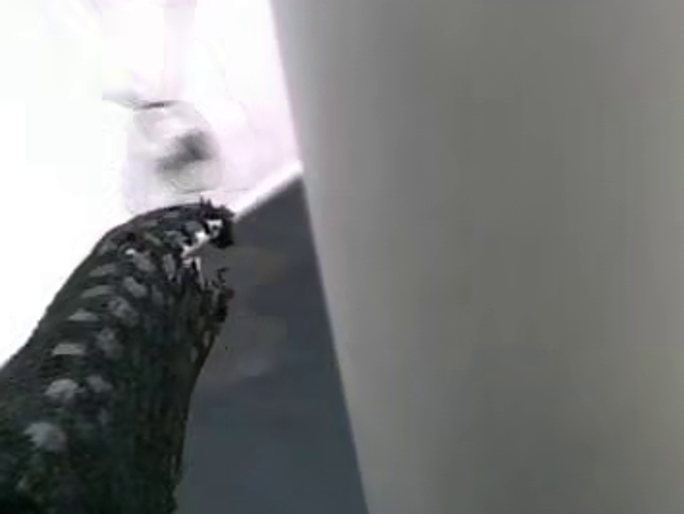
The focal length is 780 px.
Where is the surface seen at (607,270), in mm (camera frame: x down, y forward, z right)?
(1, 56, 19)

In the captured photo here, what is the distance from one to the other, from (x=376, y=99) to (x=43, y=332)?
3.7 centimetres

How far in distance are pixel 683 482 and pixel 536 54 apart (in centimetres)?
3.4

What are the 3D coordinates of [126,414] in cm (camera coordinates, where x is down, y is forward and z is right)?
(1.3, 6.7, -1.8)

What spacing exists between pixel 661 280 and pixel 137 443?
0.045 meters

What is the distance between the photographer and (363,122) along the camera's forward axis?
0.059m

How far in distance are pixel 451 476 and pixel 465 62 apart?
0.034 metres

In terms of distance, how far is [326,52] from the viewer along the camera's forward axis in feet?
0.196

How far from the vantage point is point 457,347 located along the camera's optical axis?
0.061m

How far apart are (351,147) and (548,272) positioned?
0.057ft

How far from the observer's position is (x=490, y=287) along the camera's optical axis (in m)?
0.058

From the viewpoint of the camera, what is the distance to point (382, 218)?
0.199 ft

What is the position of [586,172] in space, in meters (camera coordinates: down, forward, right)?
(-0.006, 0.056, 0.018)

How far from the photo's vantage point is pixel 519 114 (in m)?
0.055

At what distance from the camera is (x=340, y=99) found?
0.060 m

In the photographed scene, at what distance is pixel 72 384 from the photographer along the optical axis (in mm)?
65

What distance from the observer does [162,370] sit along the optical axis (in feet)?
0.248
